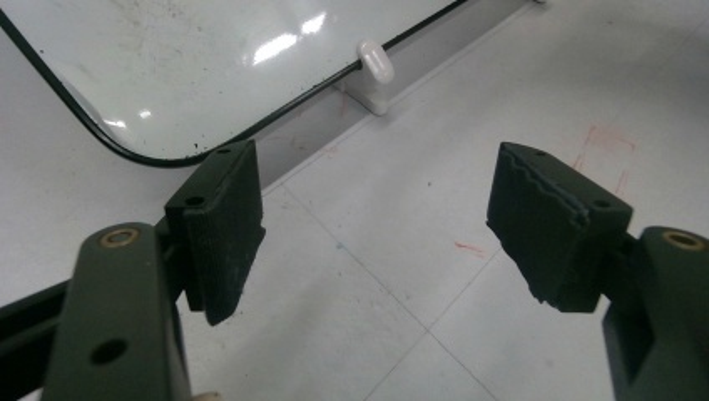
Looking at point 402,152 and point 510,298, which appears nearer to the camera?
point 510,298

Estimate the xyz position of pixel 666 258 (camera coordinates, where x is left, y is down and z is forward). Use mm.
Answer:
(-57, 11, 66)

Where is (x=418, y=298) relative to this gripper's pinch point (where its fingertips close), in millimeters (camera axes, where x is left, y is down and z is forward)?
(-22, 45, 41)

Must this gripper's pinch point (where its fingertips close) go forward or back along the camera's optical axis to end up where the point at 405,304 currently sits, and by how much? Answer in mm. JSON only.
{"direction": "forward", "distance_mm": 39}

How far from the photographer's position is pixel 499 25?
0.248m

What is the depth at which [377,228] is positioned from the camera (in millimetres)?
164

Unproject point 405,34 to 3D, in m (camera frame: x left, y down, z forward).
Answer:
(-0.026, -0.087, 0.189)

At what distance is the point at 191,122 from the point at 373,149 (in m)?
0.087

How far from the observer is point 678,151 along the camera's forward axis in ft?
0.652

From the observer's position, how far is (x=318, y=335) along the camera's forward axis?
0.139 meters

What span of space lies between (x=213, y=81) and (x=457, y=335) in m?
0.139

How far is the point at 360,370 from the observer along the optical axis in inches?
5.26

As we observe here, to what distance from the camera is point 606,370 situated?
138 mm

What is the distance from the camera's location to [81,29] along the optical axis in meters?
0.123

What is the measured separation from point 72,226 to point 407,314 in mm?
149

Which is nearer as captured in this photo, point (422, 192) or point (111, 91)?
point (111, 91)

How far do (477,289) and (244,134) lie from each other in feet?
0.383

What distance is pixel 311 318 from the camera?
0.143 meters

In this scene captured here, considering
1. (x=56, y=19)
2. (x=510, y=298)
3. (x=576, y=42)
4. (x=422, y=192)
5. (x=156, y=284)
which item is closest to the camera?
(x=156, y=284)

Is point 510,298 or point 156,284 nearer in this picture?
point 156,284

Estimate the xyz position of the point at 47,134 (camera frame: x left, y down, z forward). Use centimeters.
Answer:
(15.6, -3.4, 18.3)

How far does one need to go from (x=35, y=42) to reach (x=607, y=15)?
33.1cm

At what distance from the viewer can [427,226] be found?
0.166 m

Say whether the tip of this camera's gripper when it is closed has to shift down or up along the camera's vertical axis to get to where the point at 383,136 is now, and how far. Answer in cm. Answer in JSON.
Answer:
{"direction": "up", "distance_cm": 2.9}

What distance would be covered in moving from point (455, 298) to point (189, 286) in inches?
4.20

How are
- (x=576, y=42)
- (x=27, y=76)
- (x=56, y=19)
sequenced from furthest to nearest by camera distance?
(x=576, y=42)
(x=27, y=76)
(x=56, y=19)

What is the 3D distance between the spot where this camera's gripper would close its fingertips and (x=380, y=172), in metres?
0.073
